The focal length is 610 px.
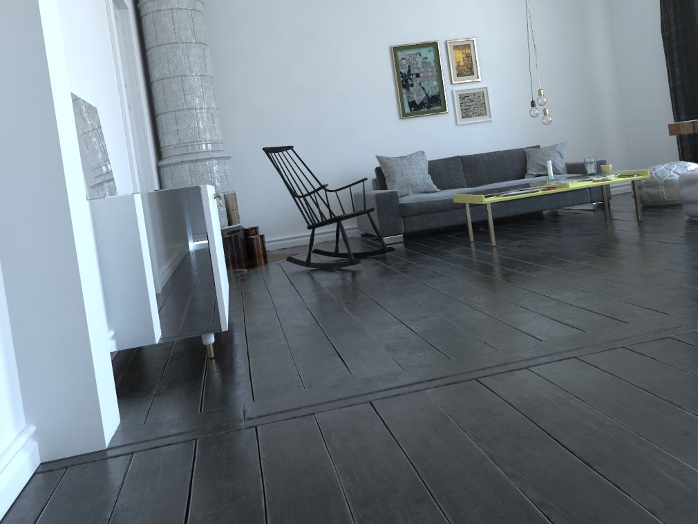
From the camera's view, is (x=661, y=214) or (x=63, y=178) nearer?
(x=63, y=178)

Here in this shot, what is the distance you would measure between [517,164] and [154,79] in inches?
151

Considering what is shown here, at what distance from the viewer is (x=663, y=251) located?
3492 millimetres

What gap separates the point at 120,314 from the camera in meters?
2.48

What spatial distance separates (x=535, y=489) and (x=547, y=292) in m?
1.75

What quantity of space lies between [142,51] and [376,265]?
336cm

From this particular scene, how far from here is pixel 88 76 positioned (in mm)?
3158

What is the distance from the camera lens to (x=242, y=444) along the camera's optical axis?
174 centimetres

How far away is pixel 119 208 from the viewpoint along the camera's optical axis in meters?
2.43

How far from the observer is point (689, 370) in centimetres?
178

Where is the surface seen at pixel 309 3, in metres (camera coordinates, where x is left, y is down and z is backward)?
(0.43, -2.79, -6.30)

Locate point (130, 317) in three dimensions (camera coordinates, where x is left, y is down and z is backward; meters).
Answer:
(0.88, 0.22, -2.49)

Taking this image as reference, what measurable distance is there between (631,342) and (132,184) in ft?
10.9

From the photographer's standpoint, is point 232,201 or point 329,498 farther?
point 232,201

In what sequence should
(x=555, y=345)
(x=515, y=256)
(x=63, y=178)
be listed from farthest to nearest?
1. (x=515, y=256)
2. (x=555, y=345)
3. (x=63, y=178)

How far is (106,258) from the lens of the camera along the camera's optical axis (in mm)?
2446

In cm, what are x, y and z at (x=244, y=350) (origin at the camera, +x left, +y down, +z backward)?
(45, 38, -270)

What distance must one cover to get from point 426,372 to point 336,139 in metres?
4.78

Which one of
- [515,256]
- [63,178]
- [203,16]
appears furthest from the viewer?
[203,16]

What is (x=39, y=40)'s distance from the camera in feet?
5.45

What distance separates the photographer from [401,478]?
1.43m

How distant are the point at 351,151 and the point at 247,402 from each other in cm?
483

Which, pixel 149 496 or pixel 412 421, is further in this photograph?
pixel 412 421
